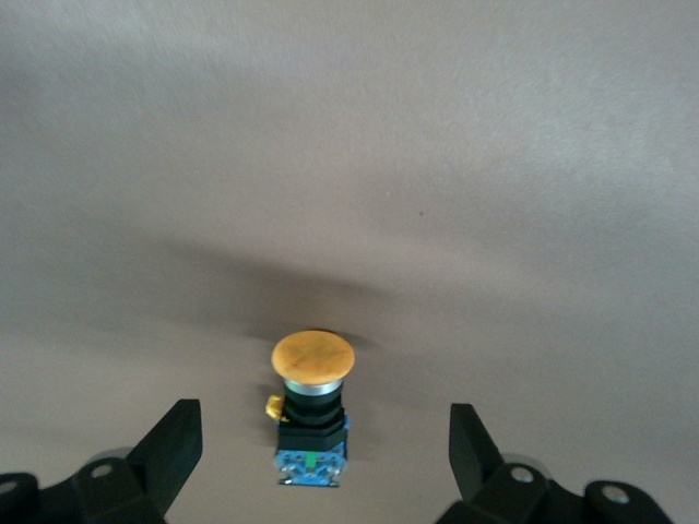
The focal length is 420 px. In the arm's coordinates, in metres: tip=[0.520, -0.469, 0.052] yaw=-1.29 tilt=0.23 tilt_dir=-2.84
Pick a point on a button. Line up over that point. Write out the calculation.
Button: at (312, 408)
Where the gripper would land: (329, 381)
Offset right in the image ≈ -0.008 m
Offset up in the image ≈ -0.018 m
Image right, in the arm's axes = (cos(yaw), sin(yaw)) = (cos(-1.29), sin(-1.29)) = (0.277, -0.961)
Image up, in the arm's axes = (-sin(yaw), cos(yaw)) = (0.961, 0.277)
Move = offset right × image right + offset up × image up = -0.008 × (0.277, -0.961) + (-0.018) × (0.961, 0.277) = (-0.020, 0.003) m
New position = tip + move = (0.520, -0.469) + (-0.020, 0.003) = (0.500, -0.466) m
Length of the move = √((-0.020)² + 0.003²) = 0.02022 m
Lined up already (within 0.02 m)? 0.02022 ≥ 0.02, so no
